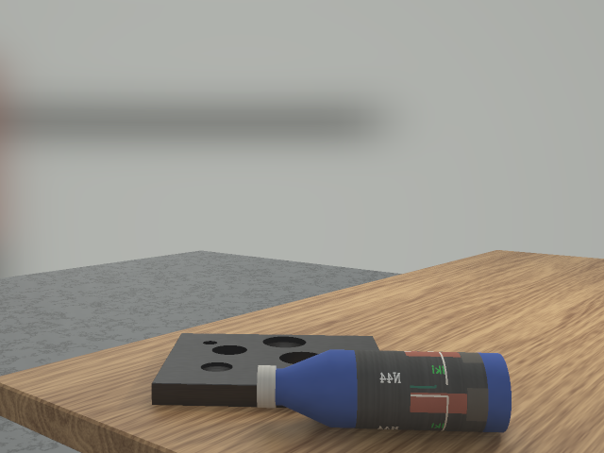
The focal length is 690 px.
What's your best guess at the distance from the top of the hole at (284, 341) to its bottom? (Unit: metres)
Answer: 0.006
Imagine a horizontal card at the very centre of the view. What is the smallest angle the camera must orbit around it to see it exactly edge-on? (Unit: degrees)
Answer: 5
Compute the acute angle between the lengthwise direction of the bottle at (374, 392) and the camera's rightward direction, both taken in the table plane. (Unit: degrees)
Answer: 0
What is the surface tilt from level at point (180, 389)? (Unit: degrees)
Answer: 89
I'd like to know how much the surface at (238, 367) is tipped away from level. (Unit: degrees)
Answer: 0
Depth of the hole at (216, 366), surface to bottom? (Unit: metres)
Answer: 0.004
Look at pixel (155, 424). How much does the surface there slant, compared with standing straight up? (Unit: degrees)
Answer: 90
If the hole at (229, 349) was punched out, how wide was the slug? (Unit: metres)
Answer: 0.032
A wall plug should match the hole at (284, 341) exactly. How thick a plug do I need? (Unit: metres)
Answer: 0.042
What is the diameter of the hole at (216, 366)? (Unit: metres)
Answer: 0.027
